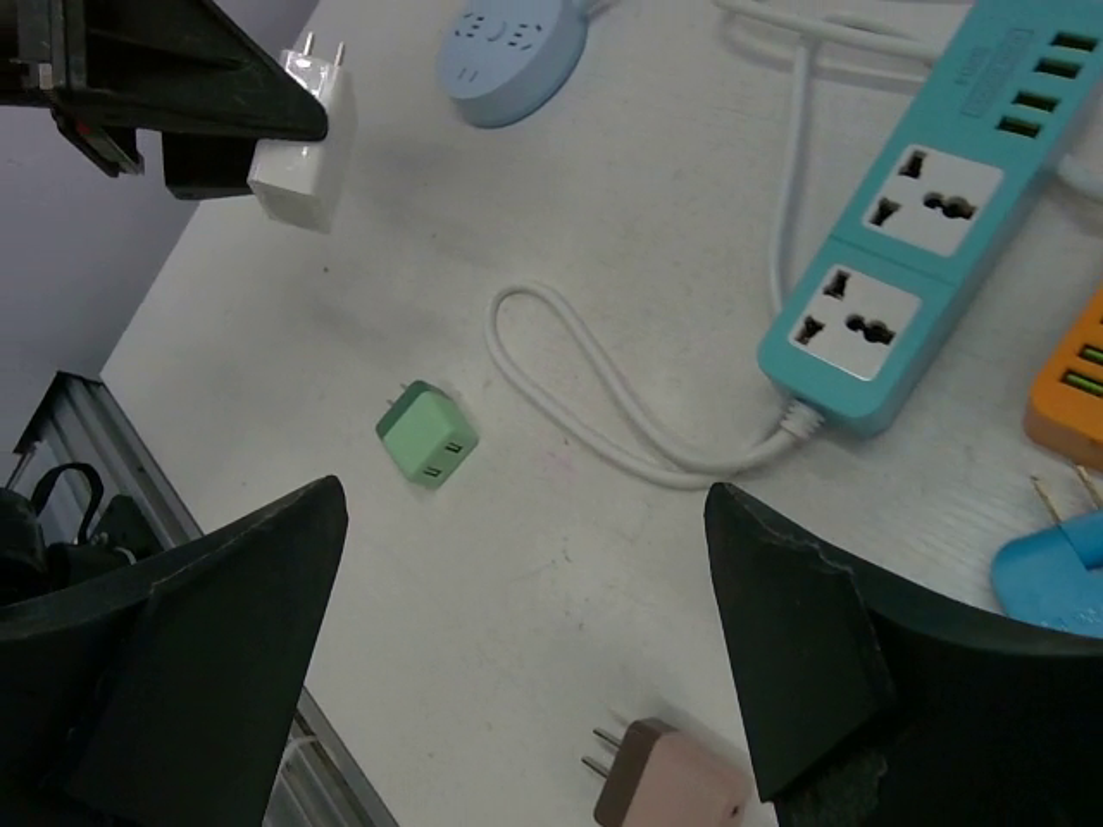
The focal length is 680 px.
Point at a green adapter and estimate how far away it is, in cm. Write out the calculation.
Position in the image: (426, 436)
Edges: (392, 405), (458, 465)
Apparent size = sqrt((458 - 392)^2 + (465 - 405)^2) = 89 px
True size ≈ 5.0 cm
Distance = focal length * true size / apparent size = 680 * 5.0 / 89 = 38.2 cm
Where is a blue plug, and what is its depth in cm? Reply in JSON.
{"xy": [1078, 552], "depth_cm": 20.7}
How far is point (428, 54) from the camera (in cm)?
51.5
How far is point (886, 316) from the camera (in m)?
0.232
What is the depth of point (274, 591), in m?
0.115
